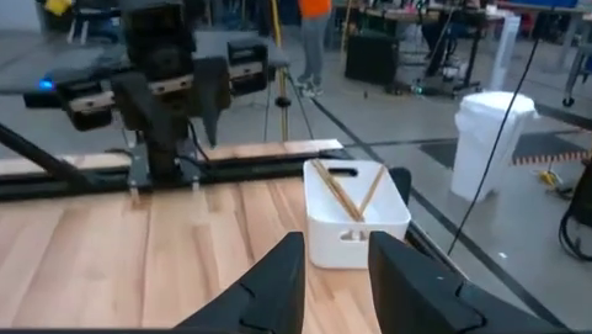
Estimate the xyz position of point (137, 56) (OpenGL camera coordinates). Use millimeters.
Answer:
(-132, 92, -338)

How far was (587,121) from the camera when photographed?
3741 millimetres

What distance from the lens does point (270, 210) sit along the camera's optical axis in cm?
68.8

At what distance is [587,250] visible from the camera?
1931mm

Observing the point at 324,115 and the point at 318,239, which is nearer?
the point at 318,239

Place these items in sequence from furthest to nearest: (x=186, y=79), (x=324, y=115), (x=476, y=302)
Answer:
(x=324, y=115) → (x=186, y=79) → (x=476, y=302)

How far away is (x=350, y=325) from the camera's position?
1.513 ft

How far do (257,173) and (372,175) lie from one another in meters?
0.23

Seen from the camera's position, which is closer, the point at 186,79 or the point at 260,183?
the point at 186,79

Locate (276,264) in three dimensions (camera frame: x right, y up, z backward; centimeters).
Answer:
(-0.4, -2.0, -8.2)

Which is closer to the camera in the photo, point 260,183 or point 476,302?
point 476,302

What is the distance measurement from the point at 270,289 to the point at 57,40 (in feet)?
22.12

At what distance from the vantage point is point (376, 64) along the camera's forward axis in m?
4.75

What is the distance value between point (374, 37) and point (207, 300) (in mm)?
4621

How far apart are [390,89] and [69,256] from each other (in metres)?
4.39

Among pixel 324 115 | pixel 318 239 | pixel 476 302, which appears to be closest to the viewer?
pixel 476 302

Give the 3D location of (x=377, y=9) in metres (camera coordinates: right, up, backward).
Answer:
(1.026, 1.982, -5.041)

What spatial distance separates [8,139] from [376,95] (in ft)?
13.52

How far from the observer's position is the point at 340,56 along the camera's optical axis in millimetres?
5779

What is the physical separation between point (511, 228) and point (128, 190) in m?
2.06

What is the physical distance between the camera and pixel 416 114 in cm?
393.9

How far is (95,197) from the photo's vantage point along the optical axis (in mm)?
698

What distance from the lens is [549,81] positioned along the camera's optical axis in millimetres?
4921
